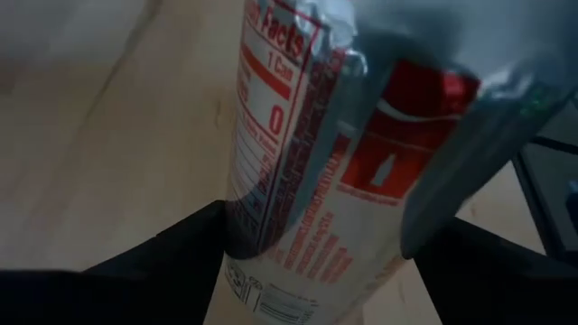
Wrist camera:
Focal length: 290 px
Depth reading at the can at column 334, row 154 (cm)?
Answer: 6.2 centimeters.
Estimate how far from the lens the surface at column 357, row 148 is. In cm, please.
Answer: 6.0 centimeters.
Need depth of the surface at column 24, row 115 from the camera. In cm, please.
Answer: 17.5 centimeters.
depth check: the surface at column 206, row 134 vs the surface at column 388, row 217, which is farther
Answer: The surface at column 206, row 134.
